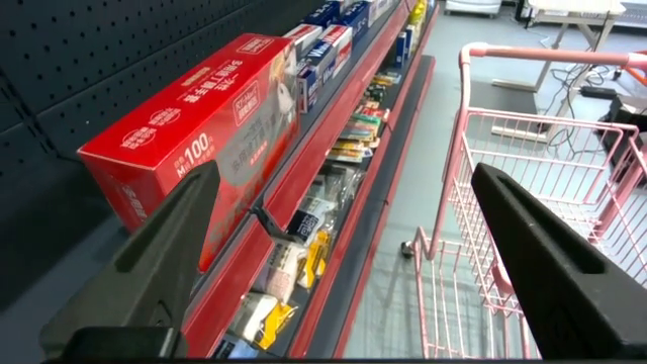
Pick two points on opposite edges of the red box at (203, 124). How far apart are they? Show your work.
Actual span ≈ 12.5 cm
Edge pixels: (173, 82), (254, 196)
Span in pixels = √((254 − 173)² + (196 − 82)²) = 140 px
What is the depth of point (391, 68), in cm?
144.1
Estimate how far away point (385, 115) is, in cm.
118.8
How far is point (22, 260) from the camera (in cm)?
31.8
